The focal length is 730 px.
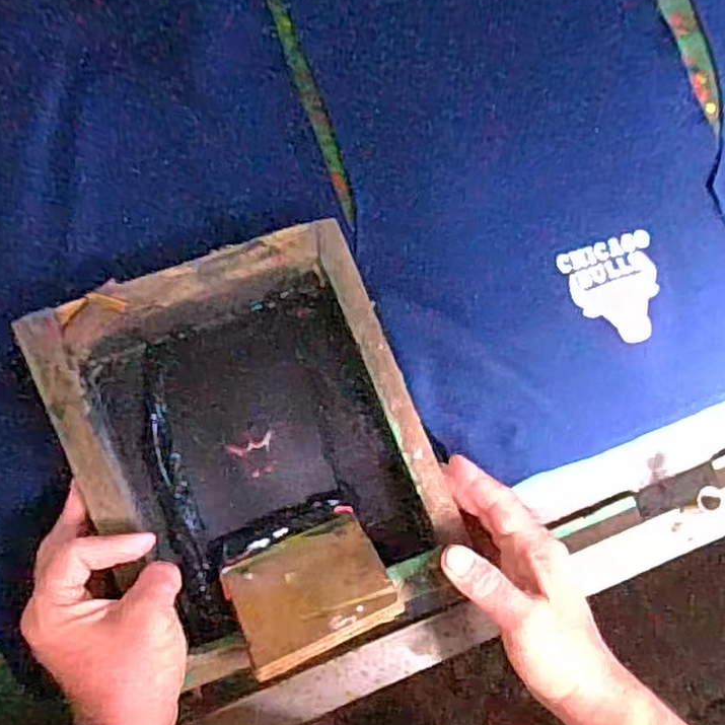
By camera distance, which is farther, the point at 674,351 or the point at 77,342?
the point at 674,351

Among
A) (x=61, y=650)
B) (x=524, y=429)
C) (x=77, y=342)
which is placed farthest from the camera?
(x=524, y=429)

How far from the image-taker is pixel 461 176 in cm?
62.7

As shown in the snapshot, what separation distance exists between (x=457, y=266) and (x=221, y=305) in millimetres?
190

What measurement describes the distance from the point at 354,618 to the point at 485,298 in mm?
282

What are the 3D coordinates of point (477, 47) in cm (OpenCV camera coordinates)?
(9.7, -25.0, 67.2)

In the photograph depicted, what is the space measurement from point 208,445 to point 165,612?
0.141m

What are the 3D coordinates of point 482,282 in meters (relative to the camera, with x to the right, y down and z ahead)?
(0.096, -0.057, 0.602)

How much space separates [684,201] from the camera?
635 millimetres

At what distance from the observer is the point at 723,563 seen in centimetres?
141.5

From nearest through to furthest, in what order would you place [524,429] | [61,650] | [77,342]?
[61,650], [77,342], [524,429]

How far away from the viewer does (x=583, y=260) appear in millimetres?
612

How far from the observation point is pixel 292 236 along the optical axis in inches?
21.20

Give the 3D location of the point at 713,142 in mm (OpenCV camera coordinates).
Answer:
(297, -176, 655)

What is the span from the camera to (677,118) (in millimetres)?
659

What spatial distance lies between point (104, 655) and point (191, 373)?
0.676 ft

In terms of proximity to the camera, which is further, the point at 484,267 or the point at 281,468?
the point at 484,267

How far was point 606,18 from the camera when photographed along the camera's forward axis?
68.4 cm

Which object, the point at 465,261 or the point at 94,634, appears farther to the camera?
the point at 465,261

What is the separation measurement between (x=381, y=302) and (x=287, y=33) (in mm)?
220

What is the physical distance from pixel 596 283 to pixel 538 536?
0.829ft

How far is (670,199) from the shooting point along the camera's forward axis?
635 millimetres

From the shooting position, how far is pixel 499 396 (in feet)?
1.887
